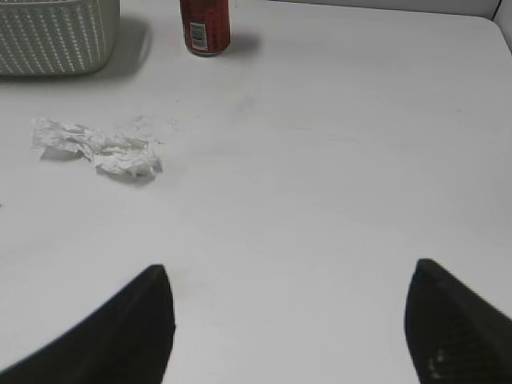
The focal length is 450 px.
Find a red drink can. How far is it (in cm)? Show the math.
Location: (206, 18)
Edge pixels: (183, 28), (229, 28)
Size in the image = 229 − 183 = 46 px
True size ≈ 5.2 cm
Distance = focal length × true size / size in the image = 450 × 5.2 / 46 = 50.9 cm
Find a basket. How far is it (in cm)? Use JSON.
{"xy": [50, 37], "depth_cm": 45.2}
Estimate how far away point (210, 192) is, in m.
0.41
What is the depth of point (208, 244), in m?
0.38
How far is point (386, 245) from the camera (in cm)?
39.0
